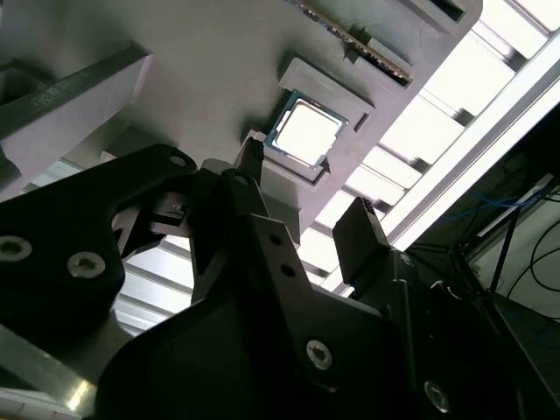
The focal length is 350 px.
Distance of the spot at column 21, row 340 relative to the cpu near column 306, row 130? (Unit: m)
0.172 m

How much distance lies between the spot at column 94, row 142 and the spot at column 107, row 60, point to point? (Unit: m)
0.077 m

Work out how far the spot at column 21, row 340 is from the camera's viewpoint. (Unit: m)
0.056 m

